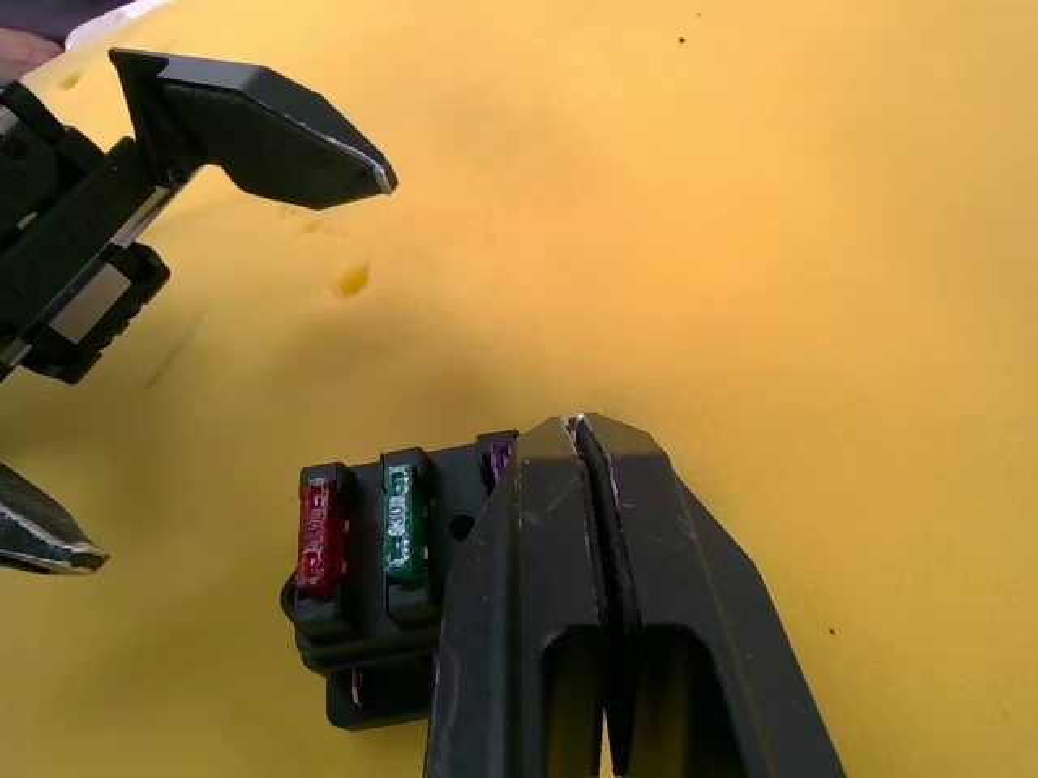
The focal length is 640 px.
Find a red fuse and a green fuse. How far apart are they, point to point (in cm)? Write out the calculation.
Red fuse: at (321, 519), depth ≈ 12.4 cm
Green fuse: at (406, 511), depth ≈ 12.4 cm
Offset in the image plane ≈ 1.7 cm
Depth offset = 12.4 - 12.4 = 0.0 cm
Straight-line distance = √(offset in the image plane² + depth offset²) = √(1.7² + 0.0²) = 1.7 cm
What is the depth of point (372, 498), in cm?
13.4
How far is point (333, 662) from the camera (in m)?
0.122
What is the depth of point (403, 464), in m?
0.131
